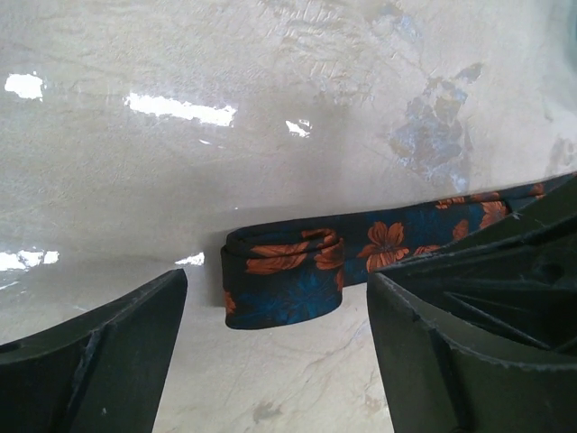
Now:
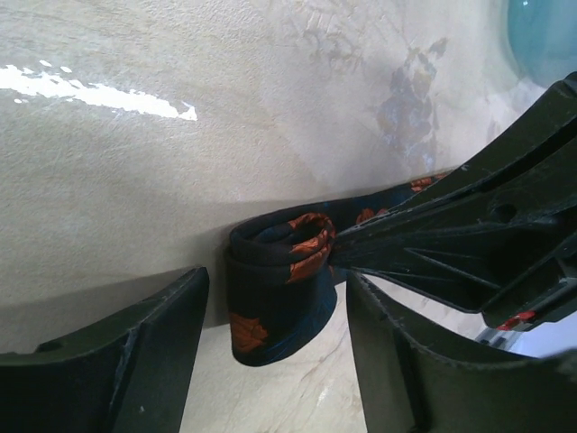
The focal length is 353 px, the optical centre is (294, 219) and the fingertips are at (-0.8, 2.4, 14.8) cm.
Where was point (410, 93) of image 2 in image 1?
[432, 118]
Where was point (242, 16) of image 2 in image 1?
[249, 75]
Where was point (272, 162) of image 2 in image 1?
[276, 183]
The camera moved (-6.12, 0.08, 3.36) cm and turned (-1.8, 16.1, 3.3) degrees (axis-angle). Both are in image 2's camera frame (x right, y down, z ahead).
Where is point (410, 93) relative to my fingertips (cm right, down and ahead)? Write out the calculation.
In image 1: (432, 118)
Lens distortion: small
With the camera's turn undone = (432, 118) rotated by (1.8, -16.1, -3.3) degrees = (321, 108)
Disparity in x = 321 - 410 = -89 px
Pixels from centre = 321 - 294 = 27 px
Depth = (focal length * move right - pixels from centre * move ahead) / disparity = (353 * (-6.12) - 27 * 3.36) / (-89) = (-2160.36 - 90.72) / (-89) = -2251.08 / (-89) = 25.3 cm
Right of the camera = (x - centre x) * depth / focal length = (410 - 294) * 25.3 / 353 = 8.3 cm
Down from the camera = (y - centre y) * depth / focal length = (93 - 219) * 25.3 / 353 = -9.0 cm
From the fingertips = (right, down, depth) - fingertips = (8.3, -9.0, 25.3) - (-0.8, 2.4, 14.8) = (9.1, -11.4, 10.5) cm
Is that point where the fingertips would close? no
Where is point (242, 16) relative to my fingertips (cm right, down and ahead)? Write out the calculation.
In image 1: (249, 75)
Lens distortion: small
With the camera's turn undone = (249, 75) rotated by (1.8, -16.1, -3.3) degrees = (130, 55)
Disparity in x = 130 - 242 = -112 px
Pixels from centre = 130 - 294 = -164 px
Depth = (focal length * move right - pixels from centre * move ahead) / disparity = (353 * (-6.12) - (-164) * 3.36) / (-112) = (-2160.36 - (-551.04)) / (-112) = -1609.32 / (-112) = 14.4 cm
Right of the camera = (x - centre x) * depth / focal length = (242 - 294) * 14.4 / 353 = -2.1 cm
Down from the camera = (y - centre y) * depth / focal length = (16 - 219) * 14.4 / 353 = -8.3 cm
From the fingertips = (right, down, depth) - fingertips = (-2.1, -8.3, 14.4) - (-0.8, 2.4, 14.8) = (-1.3, -10.7, -0.4) cm
Is that point where the fingertips would close? no
